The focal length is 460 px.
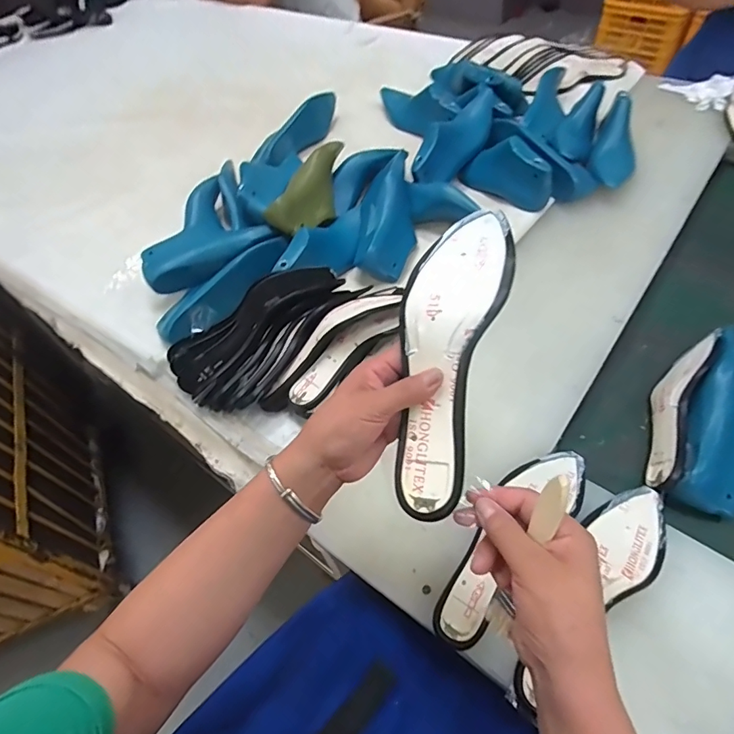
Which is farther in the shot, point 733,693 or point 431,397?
point 733,693

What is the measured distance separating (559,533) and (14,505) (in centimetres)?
103.3

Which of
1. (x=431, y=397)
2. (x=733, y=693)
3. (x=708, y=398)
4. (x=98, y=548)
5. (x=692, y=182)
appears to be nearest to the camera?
(x=431, y=397)

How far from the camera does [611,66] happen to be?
3.857ft

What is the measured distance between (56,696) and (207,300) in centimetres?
55.6

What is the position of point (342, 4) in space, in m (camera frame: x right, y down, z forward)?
(-0.110, -1.609, 2.054)

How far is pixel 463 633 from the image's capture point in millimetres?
466

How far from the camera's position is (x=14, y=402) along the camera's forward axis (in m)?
1.08

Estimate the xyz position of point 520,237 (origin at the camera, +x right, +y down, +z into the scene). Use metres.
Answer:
(0.276, -0.232, 0.831)

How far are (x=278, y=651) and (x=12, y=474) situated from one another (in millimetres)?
816

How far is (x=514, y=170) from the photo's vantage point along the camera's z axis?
852 millimetres

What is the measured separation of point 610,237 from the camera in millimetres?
824

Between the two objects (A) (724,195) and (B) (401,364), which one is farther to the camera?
(A) (724,195)

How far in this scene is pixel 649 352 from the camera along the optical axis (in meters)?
0.70

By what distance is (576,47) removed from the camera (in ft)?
3.90

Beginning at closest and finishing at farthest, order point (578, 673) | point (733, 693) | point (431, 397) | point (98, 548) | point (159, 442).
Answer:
point (578, 673) → point (431, 397) → point (733, 693) → point (98, 548) → point (159, 442)

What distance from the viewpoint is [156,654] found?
33.5 centimetres

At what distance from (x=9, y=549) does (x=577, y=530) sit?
993 mm

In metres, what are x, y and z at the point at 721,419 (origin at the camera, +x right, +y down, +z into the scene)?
(0.447, 0.067, 0.582)

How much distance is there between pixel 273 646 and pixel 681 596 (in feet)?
1.50

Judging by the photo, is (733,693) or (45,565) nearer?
(733,693)

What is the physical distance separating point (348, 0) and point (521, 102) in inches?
61.46

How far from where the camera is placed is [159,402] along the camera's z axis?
2.352 feet
